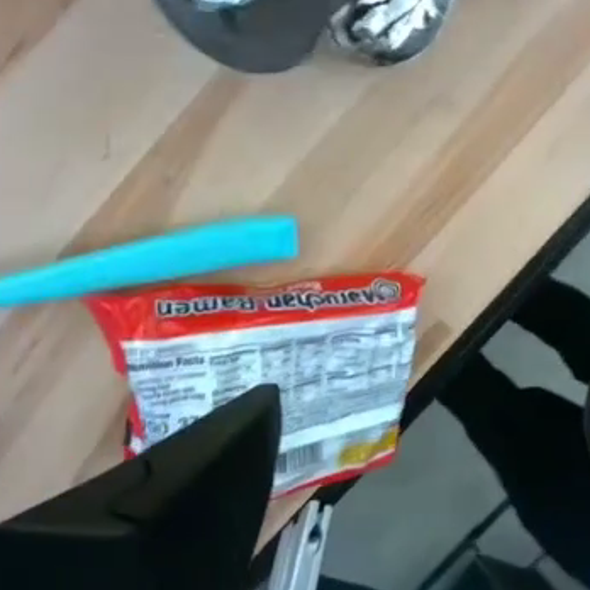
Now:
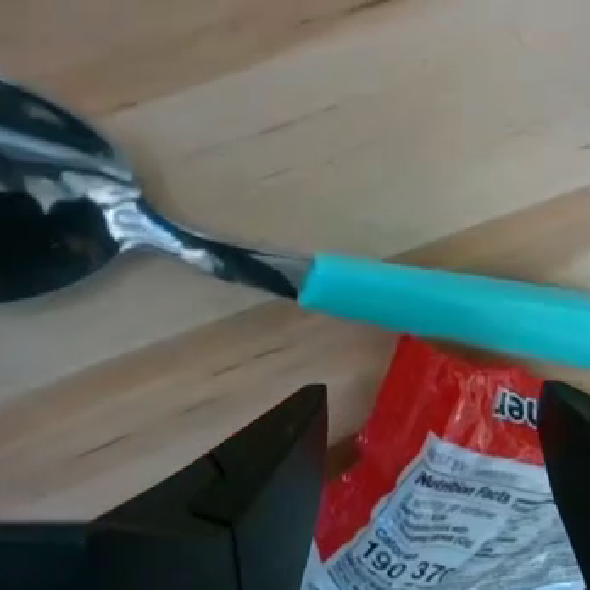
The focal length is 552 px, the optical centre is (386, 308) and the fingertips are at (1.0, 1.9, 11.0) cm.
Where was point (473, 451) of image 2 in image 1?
[152, 340]
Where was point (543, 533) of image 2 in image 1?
[267, 375]
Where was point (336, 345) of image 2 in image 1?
[74, 321]
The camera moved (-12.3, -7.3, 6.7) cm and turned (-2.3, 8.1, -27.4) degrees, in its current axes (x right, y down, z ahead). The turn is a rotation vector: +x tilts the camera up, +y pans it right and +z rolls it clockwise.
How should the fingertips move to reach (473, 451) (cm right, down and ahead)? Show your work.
In image 1: (152, 340)
Lens distortion: small
Without the rotation = (152, 340) rotated by (2.3, -8.1, 27.4) degrees = (74, 181)
Shift in x = 74 - 473 = -399 px
Pixels from centre = 74 - 386 = -312 px
Depth = (focal length × move right - pixels from centre × move ahead) / shift = (552 × (-12.3) - (-312) × 6.7) / (-399) = (-6789.6 - (-2090.4)) / (-399) = -4699.2 / (-399) = 11.8 cm
Right of the camera = (x - centre x) × depth / focal length = (473 - 386) × 11.8 / 552 = 1.9 cm
Down from the camera = (y - centre y) × depth / focal length = (451 - 308) × 11.8 / 552 = 3.1 cm
From the fingertips = (right, down, depth) - fingertips = (1.9, 3.1, 11.8) - (1.0, 1.9, 11.0) = (0.9, 1.2, 0.8) cm
Would closing now pinch that exact spot? maybe
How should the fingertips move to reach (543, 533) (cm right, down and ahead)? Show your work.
In image 1: (267, 375)
Lens distortion: small
Without the rotation = (267, 375) rotated by (2.3, -8.1, 27.4) degrees = (172, 272)
Shift in x = 172 - 543 = -371 px
Pixels from centre = 172 - 386 = -214 px
Depth = (focal length × move right - pixels from centre × move ahead) / shift = (552 × (-12.3) - (-214) × 6.7) / (-371) = (-6789.6 - (-1433.8)) / (-371) = -5355.8 / (-371) = 14.4 cm
Right of the camera = (x - centre x) × depth / focal length = (543 - 386) × 14.4 / 552 = 4.1 cm
Down from the camera = (y - centre y) × depth / focal length = (533 - 308) × 14.4 / 552 = 5.9 cm
From the fingertips = (right, down, depth) - fingertips = (4.1, 5.9, 14.4) - (1.0, 1.9, 11.0) = (3.1, 4.0, 3.4) cm
Would closing now pinch that exact spot? no
